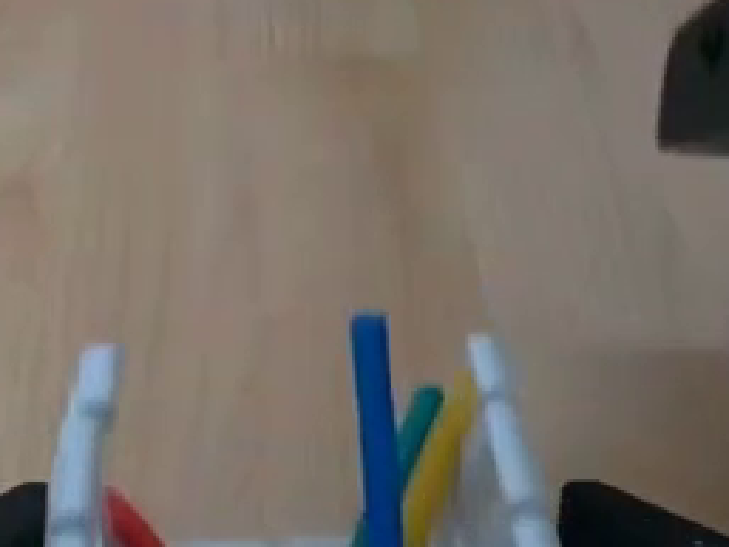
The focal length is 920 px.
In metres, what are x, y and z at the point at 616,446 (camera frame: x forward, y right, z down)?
(0.158, 0.041, 0.029)

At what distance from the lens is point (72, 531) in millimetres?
91

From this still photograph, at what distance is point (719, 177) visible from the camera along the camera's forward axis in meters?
0.212

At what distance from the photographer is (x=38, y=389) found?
0.154 meters

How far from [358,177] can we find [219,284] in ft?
0.144

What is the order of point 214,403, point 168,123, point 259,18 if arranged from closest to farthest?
point 214,403
point 168,123
point 259,18

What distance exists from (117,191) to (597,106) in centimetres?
11.4

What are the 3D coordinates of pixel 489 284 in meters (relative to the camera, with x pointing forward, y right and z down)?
(0.183, 0.023, 0.003)

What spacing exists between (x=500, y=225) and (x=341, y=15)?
8.7 centimetres

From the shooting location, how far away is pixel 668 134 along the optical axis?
129 mm

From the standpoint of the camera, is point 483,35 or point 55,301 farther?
point 483,35

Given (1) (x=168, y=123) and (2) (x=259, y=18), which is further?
(2) (x=259, y=18)

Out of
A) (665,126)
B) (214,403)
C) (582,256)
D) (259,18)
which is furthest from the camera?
(259,18)

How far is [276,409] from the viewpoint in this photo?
0.156 meters

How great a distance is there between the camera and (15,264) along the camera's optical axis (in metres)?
0.175

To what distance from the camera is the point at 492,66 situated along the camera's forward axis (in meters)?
0.238

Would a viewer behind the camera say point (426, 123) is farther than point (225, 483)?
Yes

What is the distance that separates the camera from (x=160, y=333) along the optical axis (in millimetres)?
166

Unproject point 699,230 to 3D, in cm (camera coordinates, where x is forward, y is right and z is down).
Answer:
(20.0, 6.7, -0.8)

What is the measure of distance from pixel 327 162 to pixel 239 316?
0.049 metres

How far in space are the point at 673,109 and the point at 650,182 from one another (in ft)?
0.278

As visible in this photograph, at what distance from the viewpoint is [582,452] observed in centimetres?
15.6

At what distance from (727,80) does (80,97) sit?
0.153 metres
